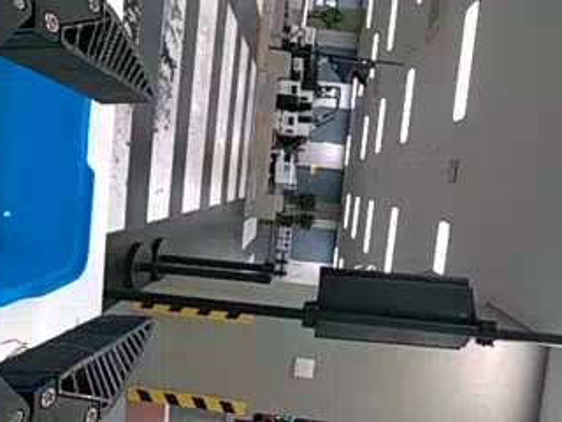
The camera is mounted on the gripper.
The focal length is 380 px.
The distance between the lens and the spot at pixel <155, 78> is 8.1 feet.
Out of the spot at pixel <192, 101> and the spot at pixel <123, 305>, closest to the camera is the spot at pixel <123, 305>.
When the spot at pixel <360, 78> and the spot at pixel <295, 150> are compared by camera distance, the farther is the spot at pixel <295, 150>.
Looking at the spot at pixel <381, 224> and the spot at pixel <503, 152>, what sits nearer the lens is the spot at pixel <503, 152>.
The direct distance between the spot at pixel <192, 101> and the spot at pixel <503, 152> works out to 8.9 feet.
